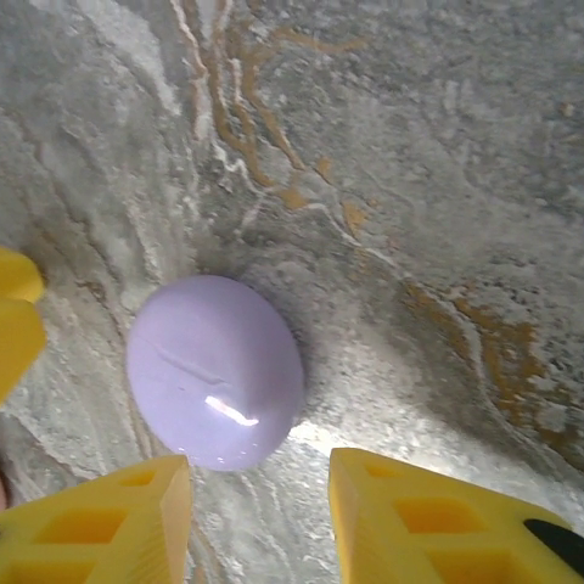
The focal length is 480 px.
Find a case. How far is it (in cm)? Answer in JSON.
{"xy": [215, 369], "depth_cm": 10.4}
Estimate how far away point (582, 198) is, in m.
0.079
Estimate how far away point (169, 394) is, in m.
0.111
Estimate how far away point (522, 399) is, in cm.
9.1
